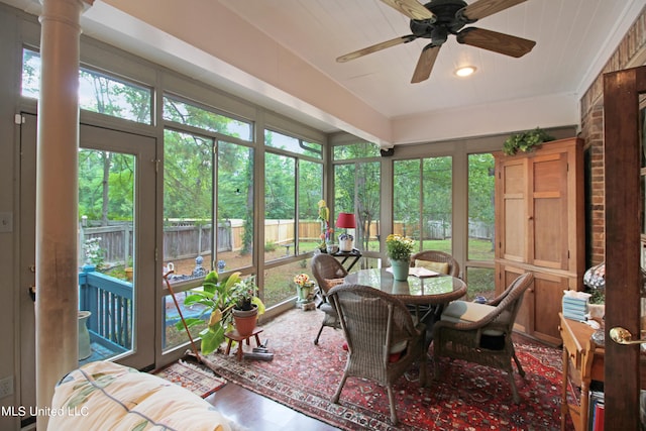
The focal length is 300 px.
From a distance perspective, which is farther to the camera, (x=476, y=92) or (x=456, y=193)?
(x=456, y=193)

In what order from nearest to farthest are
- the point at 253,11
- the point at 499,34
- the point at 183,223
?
the point at 499,34, the point at 253,11, the point at 183,223

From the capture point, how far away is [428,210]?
4.46 m

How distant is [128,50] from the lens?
2445mm

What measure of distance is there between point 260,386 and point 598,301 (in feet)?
8.78

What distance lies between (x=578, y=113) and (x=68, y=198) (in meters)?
4.65

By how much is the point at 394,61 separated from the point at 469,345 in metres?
2.46

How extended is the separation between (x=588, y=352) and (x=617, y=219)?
669 mm

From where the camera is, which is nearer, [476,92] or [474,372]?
[474,372]

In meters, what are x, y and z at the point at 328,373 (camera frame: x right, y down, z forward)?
(0.05, 1.38, 2.65)

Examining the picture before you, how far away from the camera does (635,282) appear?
116 centimetres

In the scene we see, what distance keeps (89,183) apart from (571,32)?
3832 mm

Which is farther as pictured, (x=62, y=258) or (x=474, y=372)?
(x=474, y=372)

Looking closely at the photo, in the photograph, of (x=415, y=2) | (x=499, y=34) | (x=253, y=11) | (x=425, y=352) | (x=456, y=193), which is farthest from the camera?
(x=456, y=193)

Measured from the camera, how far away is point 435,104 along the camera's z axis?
3.91m

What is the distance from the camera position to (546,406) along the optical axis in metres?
2.21

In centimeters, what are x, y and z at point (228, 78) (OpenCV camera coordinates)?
(-69, -101, 224)

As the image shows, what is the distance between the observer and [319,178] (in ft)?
16.9

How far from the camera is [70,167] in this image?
146 cm

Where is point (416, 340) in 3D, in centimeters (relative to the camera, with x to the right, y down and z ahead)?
(70, 94, 229)

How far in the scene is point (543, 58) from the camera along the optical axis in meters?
2.68

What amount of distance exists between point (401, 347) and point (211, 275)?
6.23 ft

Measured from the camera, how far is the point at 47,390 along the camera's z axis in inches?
55.3
